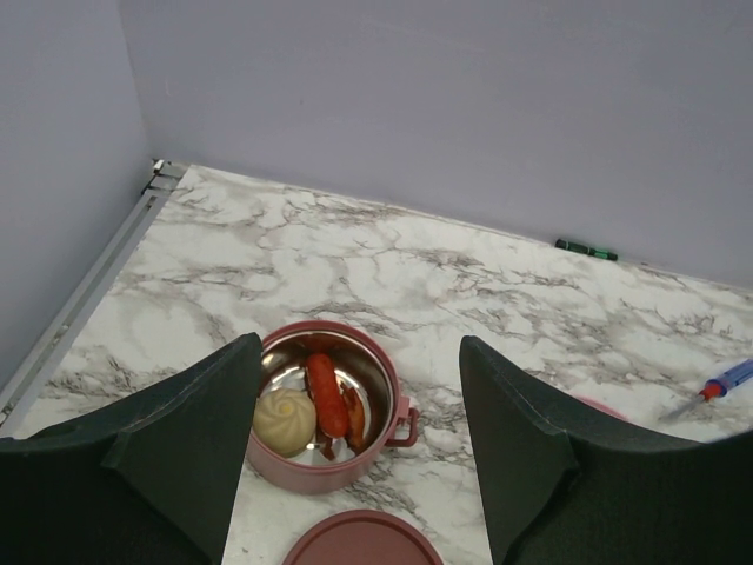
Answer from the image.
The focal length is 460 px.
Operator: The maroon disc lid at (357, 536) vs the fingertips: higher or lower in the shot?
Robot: Lower.
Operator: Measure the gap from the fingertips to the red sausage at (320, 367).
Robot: 12.6 inches.
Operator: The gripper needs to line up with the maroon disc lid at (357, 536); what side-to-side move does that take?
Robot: Left: 0.5 inches.
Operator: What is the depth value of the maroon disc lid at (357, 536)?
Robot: 15.4 inches.
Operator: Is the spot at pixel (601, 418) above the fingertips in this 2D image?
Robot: No.
